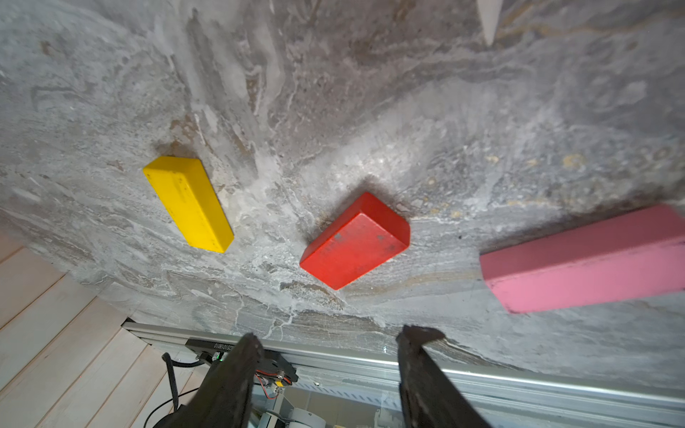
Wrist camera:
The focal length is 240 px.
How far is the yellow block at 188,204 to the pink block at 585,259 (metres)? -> 0.179
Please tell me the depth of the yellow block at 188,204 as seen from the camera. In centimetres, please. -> 13.3
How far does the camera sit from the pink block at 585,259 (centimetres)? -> 8.8
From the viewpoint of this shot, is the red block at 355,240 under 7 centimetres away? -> no
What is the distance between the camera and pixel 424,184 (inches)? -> 4.0
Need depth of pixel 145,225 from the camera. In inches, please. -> 7.6
